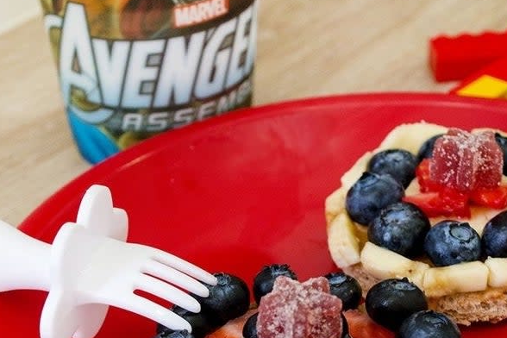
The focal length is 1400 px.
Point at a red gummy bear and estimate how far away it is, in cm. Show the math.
Position in the image: (299, 316)
Opposite edges: (257, 321), (341, 312)
Size in the image = sqrt((341 - 257)**2 + (321 - 312)**2) = 84 px
Real size ~ 2.1 cm
Distance from the camera = focal length * real size / size in the image = 1400 * 2.1 / 84 = 35.0 cm
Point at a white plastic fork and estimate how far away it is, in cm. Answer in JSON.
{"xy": [69, 267], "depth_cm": 37.5}
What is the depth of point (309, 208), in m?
0.464
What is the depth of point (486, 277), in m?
0.405
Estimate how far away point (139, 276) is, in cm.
38.2
